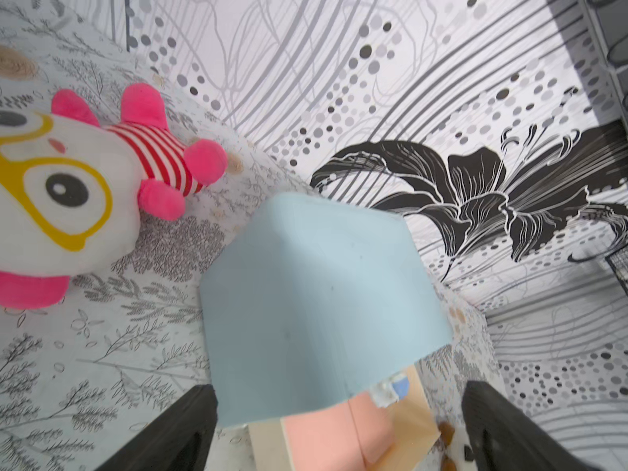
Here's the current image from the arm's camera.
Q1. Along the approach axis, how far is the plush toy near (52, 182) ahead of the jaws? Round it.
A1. Around 11 centimeters forward.

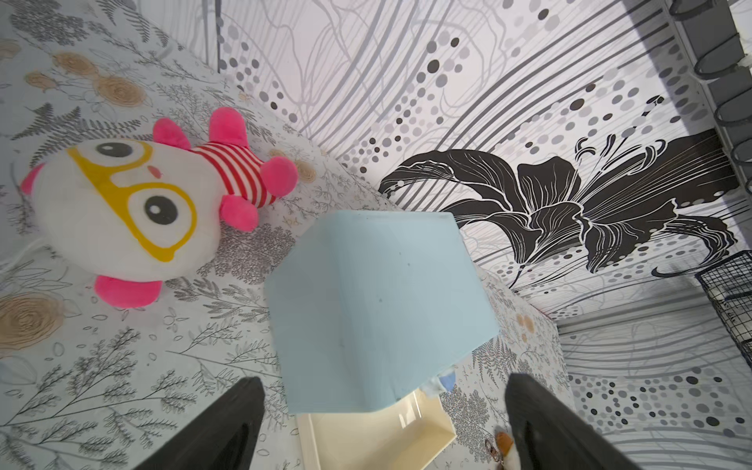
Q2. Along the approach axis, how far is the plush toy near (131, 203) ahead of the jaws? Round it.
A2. Around 12 centimeters forward.

